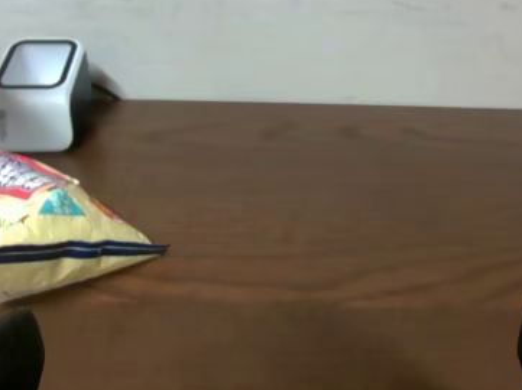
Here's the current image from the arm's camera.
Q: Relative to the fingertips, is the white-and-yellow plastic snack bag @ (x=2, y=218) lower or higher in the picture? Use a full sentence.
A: The white-and-yellow plastic snack bag @ (x=2, y=218) is higher in the picture.
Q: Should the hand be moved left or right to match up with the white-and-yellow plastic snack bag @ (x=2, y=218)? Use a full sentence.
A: For alignment with the white-and-yellow plastic snack bag @ (x=2, y=218), the direction of travel is left.
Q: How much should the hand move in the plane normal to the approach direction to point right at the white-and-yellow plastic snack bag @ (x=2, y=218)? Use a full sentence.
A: The alignment correction needed for the white-and-yellow plastic snack bag @ (x=2, y=218) in the gripper's own frame is 17.6 centimeters left and 7.8 centimeters down.
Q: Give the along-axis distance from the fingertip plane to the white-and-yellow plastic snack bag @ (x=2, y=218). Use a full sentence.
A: In the pointing direction, the distance still to close between the jaws and the white-and-yellow plastic snack bag @ (x=2, y=218) is 19.1 centimeters.
